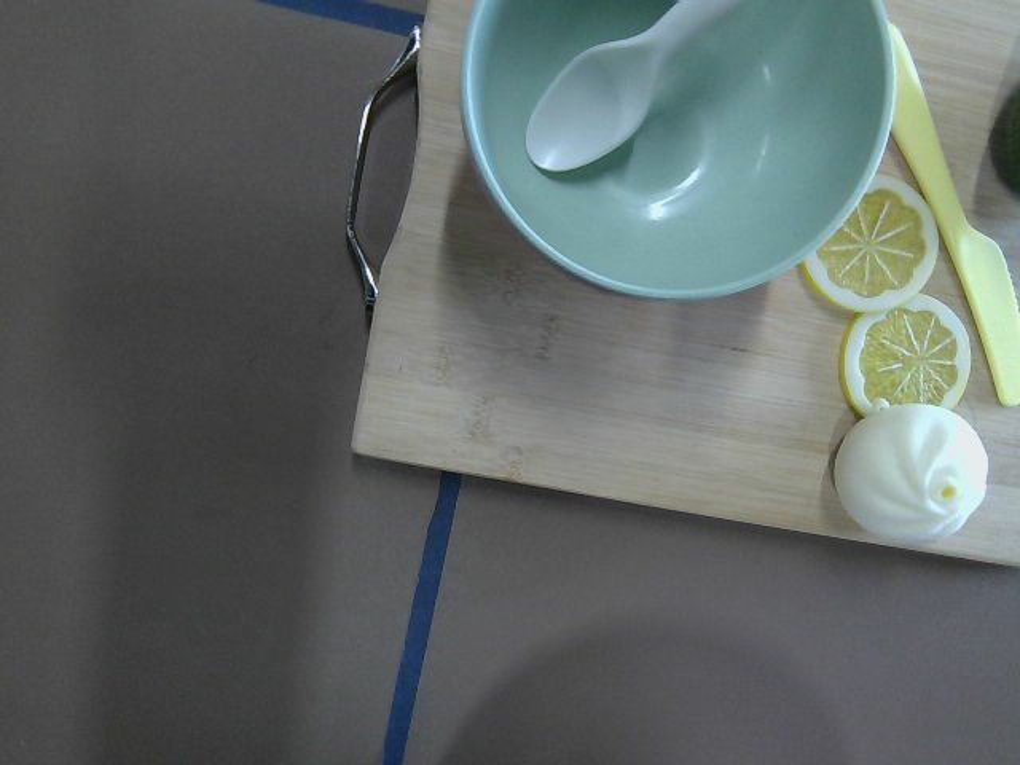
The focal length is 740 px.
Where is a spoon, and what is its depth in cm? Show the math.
Location: (596, 102)
Edges: (593, 47), (654, 96)
Size in the image = √((654 − 593)² + (96 − 47)²) = 78 px
Real size ≈ 2.8 cm
Distance = focal length × real size / size in the image = 740 × 2.8 / 78 = 26.6 cm
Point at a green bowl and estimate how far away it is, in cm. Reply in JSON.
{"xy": [756, 152], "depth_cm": 27.2}
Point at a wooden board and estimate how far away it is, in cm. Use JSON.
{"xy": [512, 370], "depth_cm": 30.7}
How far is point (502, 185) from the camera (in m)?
0.24
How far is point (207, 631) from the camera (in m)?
0.32
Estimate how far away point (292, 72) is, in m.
0.30
